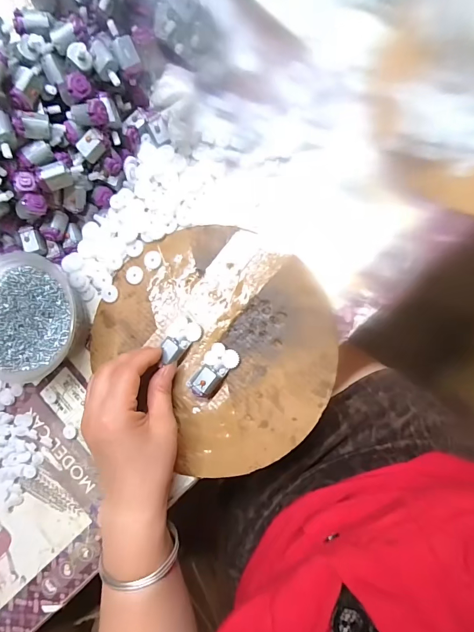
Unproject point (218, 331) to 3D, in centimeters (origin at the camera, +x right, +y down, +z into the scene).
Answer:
(-1.7, 1.5, 33.9)

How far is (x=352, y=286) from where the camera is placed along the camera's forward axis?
0.33 metres

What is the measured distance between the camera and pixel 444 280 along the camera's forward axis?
942 mm

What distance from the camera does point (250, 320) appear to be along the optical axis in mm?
338

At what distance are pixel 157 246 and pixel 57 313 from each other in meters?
0.11

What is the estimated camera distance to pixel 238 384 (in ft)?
1.08

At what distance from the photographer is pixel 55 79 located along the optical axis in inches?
12.16

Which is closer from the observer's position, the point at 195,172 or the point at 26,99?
the point at 26,99

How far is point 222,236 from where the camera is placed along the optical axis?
0.35m

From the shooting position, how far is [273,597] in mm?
224

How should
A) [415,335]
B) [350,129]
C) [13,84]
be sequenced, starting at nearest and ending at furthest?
[13,84] < [350,129] < [415,335]

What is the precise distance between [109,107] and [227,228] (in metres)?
0.14

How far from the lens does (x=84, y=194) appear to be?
0.34m

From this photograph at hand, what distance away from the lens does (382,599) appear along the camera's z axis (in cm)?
18.3

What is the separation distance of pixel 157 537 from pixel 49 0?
0.42 m

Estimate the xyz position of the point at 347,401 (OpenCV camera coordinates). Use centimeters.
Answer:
(11.9, 9.4, 40.2)

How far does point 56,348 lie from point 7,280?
76 millimetres

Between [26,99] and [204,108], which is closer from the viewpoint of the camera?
[26,99]

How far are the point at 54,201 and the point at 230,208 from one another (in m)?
0.16

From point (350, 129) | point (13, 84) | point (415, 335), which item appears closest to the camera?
point (13, 84)

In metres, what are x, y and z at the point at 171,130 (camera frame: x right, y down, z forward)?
(-0.059, -0.161, 0.336)

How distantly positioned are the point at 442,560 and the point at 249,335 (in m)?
0.21

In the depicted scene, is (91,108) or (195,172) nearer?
(91,108)
